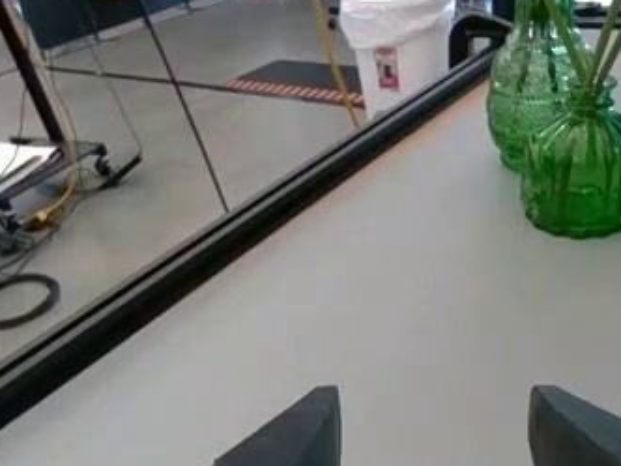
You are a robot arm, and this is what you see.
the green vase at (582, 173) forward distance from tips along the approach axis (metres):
0.250
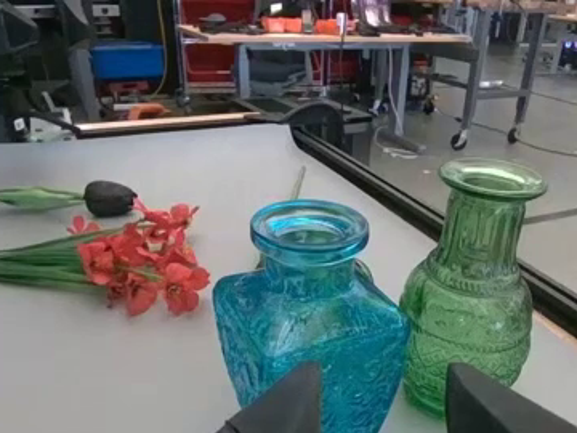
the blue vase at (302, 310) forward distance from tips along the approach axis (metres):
0.087
